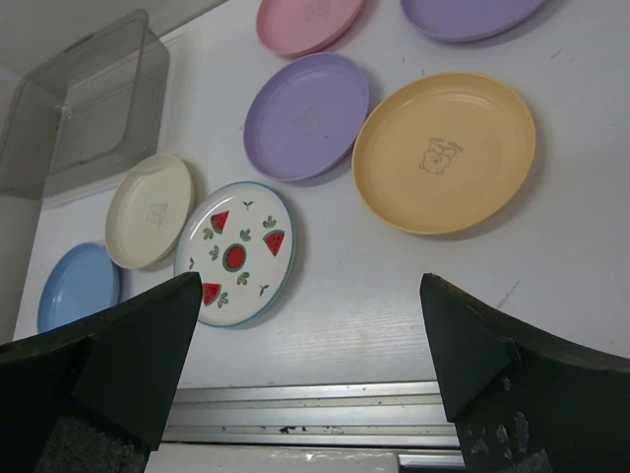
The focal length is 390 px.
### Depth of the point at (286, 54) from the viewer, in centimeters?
59.8 cm

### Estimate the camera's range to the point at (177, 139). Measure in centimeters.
68.1 cm

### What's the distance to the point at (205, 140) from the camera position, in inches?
25.4 in

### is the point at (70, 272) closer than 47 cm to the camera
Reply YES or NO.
NO

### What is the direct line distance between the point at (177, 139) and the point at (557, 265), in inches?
24.0 in

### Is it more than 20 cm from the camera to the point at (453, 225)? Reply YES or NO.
YES

